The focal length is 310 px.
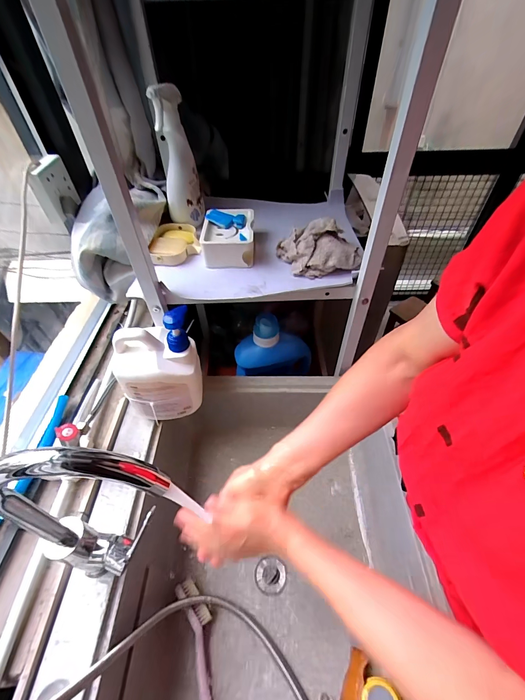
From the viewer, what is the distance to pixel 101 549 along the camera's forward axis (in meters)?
0.433

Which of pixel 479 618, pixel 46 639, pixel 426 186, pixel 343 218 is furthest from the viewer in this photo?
pixel 426 186

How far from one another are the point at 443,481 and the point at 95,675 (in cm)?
47.5

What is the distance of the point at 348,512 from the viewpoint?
0.708m

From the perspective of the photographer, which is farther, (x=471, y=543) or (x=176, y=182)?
(x=176, y=182)

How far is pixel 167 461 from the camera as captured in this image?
2.454 ft

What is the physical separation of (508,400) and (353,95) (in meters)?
0.869

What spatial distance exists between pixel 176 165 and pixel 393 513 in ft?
2.542

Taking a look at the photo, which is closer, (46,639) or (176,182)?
(46,639)

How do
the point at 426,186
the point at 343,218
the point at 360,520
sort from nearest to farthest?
the point at 360,520 < the point at 343,218 < the point at 426,186

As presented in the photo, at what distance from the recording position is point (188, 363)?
1.840ft

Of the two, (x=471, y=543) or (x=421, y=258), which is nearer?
(x=471, y=543)

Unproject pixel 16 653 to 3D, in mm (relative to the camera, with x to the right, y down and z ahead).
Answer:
(-319, 393, 407)

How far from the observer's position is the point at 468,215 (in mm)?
1712

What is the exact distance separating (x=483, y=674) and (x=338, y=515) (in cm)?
47.9

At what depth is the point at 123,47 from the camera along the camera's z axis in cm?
49.9

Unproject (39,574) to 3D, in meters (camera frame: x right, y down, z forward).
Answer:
(-0.329, 0.331, 0.462)

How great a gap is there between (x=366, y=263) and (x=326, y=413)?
0.938 feet

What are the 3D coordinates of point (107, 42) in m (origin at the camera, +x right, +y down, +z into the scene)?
(-0.244, -0.485, 0.495)

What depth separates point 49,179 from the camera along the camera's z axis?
556 millimetres

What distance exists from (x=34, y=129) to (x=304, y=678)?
1.062 m

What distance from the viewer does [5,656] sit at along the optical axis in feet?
1.330

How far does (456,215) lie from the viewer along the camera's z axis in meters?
1.703
